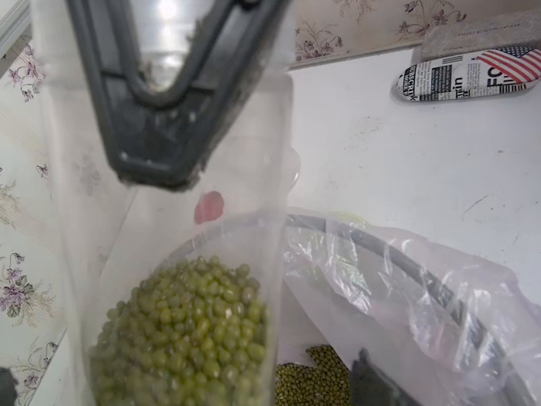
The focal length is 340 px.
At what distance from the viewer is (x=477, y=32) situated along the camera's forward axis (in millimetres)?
580

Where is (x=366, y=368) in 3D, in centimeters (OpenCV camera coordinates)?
(2.3, 4.0, 10.0)

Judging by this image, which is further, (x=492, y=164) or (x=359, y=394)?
(x=492, y=164)

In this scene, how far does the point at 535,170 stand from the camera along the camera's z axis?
1.606ft

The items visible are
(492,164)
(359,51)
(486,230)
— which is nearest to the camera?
(486,230)

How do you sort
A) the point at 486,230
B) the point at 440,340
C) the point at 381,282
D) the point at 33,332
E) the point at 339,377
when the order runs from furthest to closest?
the point at 33,332 > the point at 486,230 > the point at 339,377 > the point at 381,282 > the point at 440,340

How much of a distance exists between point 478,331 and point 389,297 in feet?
0.126

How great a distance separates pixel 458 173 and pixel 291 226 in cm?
36.9

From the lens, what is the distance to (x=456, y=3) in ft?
2.263

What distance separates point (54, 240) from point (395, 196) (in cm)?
58.7

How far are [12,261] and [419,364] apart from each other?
0.618m

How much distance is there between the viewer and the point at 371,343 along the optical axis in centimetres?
23.3

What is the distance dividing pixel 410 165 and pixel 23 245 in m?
0.643

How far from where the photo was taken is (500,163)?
1.661 ft

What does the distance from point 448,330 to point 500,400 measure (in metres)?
0.026

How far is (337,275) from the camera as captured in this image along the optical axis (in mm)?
206

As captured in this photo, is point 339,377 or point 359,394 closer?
point 359,394

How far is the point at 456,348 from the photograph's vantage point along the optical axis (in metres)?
0.170

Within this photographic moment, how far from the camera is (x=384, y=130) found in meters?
0.595

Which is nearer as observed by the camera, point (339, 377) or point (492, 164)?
point (339, 377)

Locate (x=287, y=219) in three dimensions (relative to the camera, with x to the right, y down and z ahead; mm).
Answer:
(8, 10, 230)

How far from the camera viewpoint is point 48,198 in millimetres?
575

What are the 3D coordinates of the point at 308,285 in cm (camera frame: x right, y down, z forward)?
(2.0, 4.6, 22.2)
